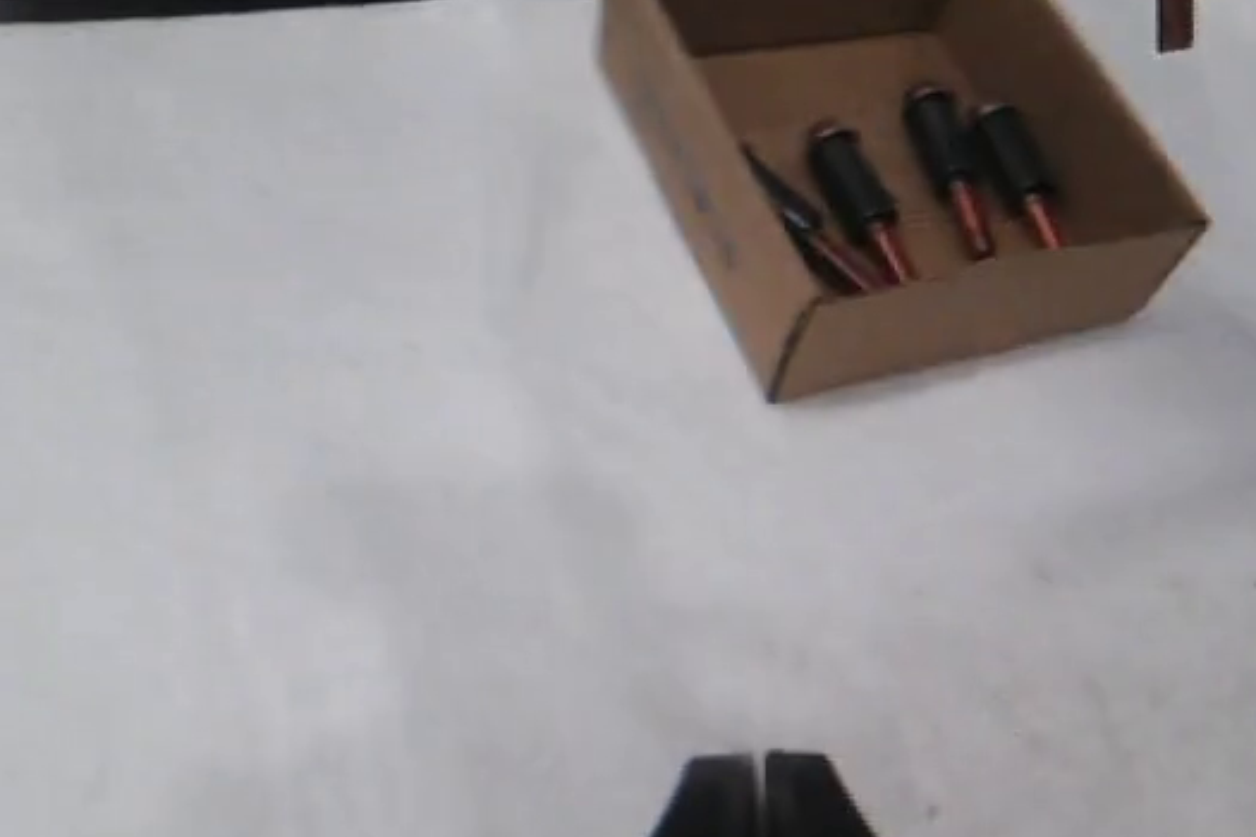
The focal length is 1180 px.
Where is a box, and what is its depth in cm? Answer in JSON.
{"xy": [738, 49], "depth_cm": 44.8}
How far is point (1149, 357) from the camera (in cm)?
42.3
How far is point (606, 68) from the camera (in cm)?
42.0
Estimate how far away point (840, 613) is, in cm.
34.2
